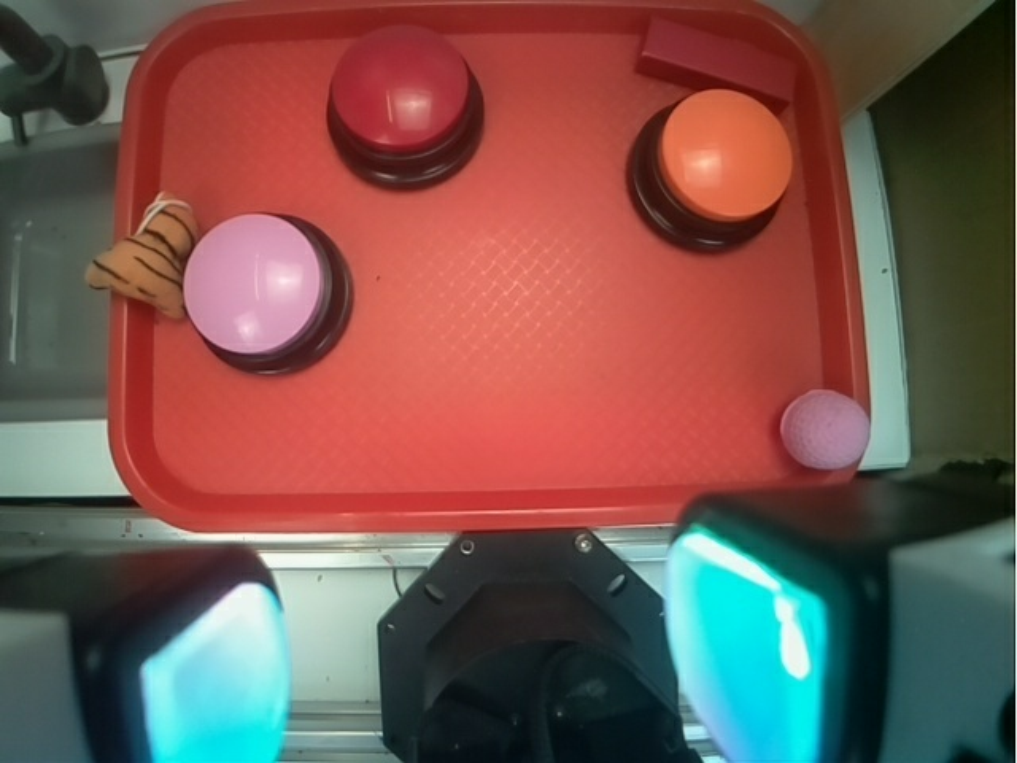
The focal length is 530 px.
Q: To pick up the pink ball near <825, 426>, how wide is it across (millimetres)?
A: roughly 45 mm
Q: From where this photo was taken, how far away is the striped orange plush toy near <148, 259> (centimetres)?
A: It's roughly 25.1 cm from the lens.
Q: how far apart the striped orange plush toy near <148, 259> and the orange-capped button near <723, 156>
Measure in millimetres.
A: Around 291 mm, point to point.
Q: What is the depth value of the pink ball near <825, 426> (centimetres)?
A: Its depth is about 26.2 cm.
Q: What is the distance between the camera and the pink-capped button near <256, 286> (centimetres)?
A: Somewhere near 25.1 cm.
